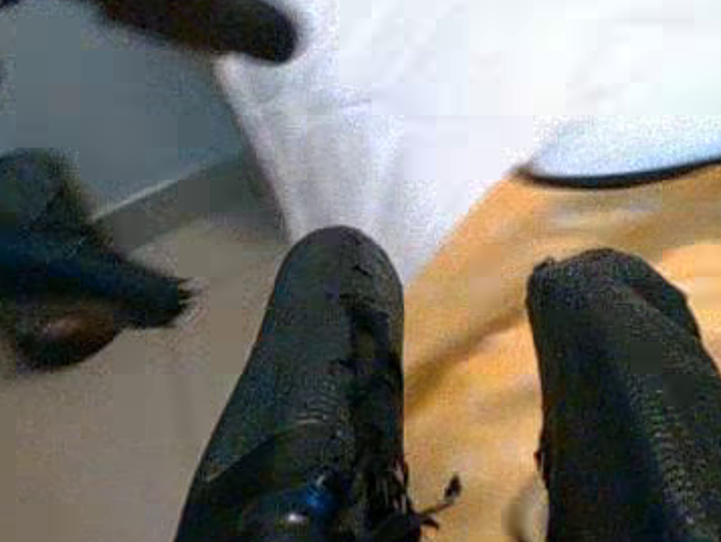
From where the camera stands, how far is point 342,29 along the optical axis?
562mm

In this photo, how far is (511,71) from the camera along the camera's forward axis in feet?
1.45

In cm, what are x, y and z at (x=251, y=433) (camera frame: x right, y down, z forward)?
(-0.9, 1.3, 6.7)

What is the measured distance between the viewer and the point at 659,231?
11.74 inches

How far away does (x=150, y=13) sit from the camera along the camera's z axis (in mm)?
200

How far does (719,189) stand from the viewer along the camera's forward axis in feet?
0.94

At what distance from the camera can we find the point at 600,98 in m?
0.40

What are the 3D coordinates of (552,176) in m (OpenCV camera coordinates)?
(0.076, -0.037, 0.320)

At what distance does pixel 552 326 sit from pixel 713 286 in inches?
8.42

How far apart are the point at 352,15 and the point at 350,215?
17.5cm

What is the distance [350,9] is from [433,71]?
130 millimetres

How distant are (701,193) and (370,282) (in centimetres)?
23.7

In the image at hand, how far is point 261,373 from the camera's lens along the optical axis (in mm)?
72

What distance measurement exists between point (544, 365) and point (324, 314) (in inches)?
1.11

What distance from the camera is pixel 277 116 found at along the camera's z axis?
0.59 m

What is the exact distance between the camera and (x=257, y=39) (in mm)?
201

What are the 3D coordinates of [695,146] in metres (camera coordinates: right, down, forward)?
(0.118, -0.044, 0.280)

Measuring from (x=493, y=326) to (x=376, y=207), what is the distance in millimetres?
145
